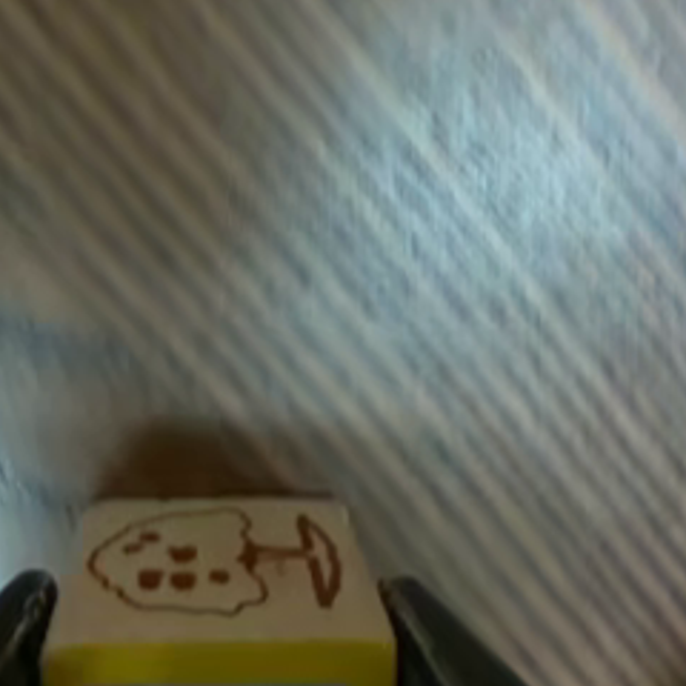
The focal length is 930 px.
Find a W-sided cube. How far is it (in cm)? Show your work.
Pixel: (215, 650)
Endpoints: (44, 651), (393, 651)
Size in pixels = 393 − 44 = 349 px
Physical size ≈ 2.9 cm
Distance from the camera = focal length × physical size / size in pixels = 930 × 2.9 / 349 = 7.7 cm
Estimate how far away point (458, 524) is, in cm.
10.8
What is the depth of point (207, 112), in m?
0.100
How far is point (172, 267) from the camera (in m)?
0.102
